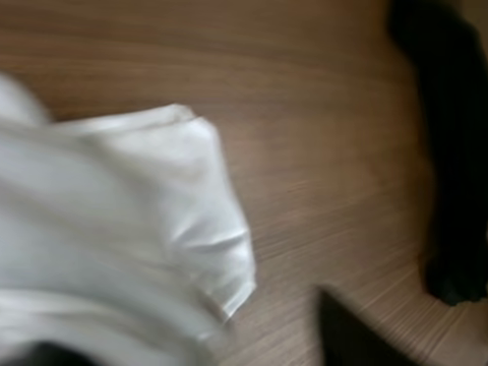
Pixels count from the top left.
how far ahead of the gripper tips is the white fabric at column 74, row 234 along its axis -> approximately 3.4 inches
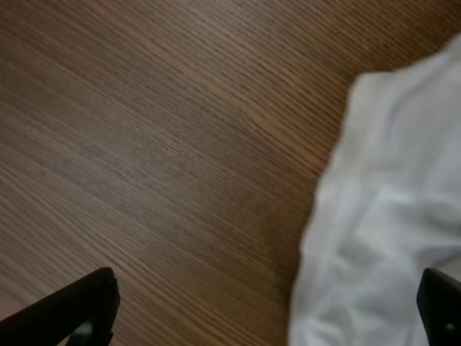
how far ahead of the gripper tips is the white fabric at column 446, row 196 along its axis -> approximately 2.7 inches
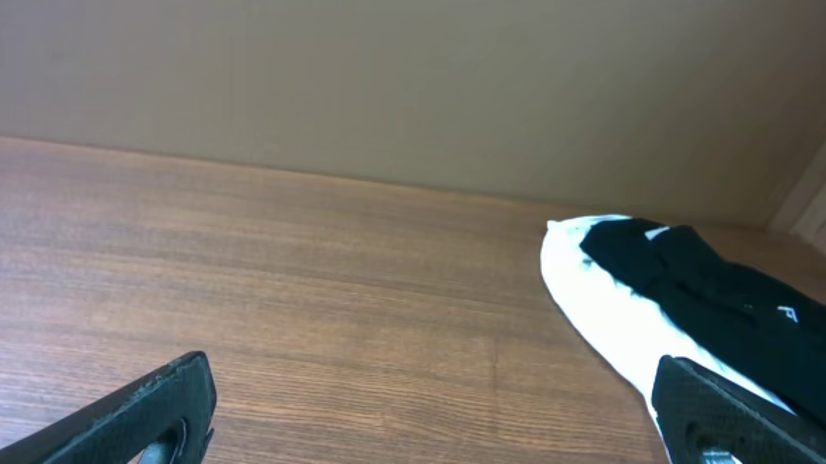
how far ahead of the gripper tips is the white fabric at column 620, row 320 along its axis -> approximately 10.2 inches
